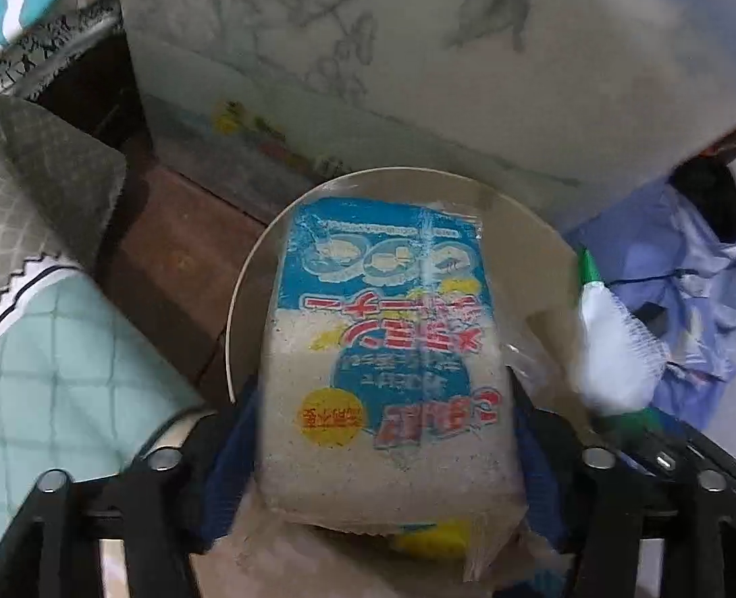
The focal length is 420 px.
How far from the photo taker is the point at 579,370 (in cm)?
14.9

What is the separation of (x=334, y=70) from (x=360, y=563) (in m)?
0.227

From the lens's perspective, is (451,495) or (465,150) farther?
(465,150)

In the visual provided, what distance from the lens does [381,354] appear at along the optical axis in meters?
0.098

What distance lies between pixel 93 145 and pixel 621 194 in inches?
16.45

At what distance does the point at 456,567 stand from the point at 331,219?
15.0 centimetres

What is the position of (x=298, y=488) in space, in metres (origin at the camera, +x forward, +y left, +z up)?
(0.079, 0.015, -0.040)

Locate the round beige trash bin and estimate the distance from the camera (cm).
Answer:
(260,256), 17.3 cm

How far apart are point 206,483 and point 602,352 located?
0.149 m

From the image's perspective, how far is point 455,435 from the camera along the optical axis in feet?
0.287

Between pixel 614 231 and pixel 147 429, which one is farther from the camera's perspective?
pixel 614 231

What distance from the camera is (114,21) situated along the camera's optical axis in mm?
252

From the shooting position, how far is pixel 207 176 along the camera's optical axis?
37.7cm

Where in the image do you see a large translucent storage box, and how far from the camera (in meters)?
(429, 13), 0.148 meters

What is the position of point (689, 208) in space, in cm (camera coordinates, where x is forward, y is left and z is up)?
(51.4, -52.2, 14.0)

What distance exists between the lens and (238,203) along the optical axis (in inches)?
15.48

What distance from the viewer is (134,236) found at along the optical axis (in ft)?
1.235

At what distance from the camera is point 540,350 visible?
175 mm

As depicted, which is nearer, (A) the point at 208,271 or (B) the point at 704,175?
(A) the point at 208,271
